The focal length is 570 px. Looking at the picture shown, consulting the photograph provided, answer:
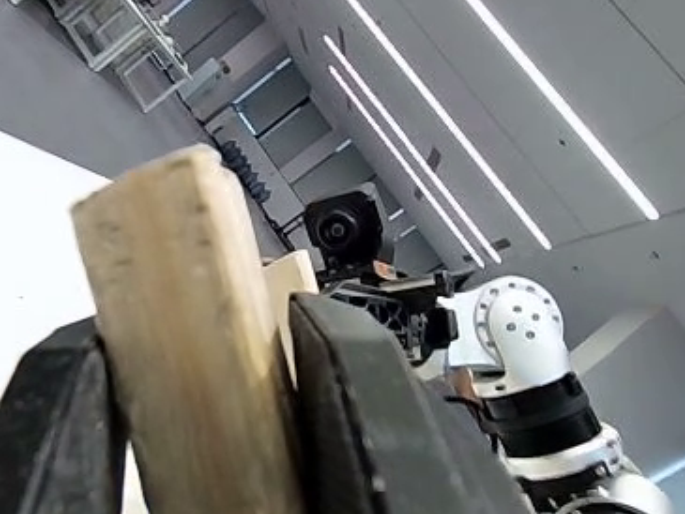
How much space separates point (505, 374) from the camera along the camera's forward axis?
0.396m

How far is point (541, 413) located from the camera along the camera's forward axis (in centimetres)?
39.0

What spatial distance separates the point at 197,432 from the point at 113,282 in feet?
0.072

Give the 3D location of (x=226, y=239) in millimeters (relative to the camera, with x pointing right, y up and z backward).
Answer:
(-15, 2, -70)

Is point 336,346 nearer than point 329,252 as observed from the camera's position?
Yes

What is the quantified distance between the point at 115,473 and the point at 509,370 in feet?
1.172

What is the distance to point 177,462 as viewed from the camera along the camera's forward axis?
0.067m

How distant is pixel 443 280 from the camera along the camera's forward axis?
37.7cm

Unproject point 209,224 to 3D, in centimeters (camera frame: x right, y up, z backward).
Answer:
(-1.7, 0.4, -6.9)

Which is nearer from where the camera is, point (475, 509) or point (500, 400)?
point (475, 509)

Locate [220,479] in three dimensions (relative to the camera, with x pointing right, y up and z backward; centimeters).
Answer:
(-1.5, -2.7, -6.7)

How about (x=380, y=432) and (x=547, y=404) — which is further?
(x=547, y=404)

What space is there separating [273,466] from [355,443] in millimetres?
17

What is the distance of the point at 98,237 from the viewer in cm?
6.9

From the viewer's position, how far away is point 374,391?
62 millimetres

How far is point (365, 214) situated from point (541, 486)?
0.212m

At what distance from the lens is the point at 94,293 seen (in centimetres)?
7.0

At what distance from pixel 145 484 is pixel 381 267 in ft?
0.910

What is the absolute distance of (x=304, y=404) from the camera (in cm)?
7.4

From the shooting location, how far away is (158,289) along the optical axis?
68 millimetres
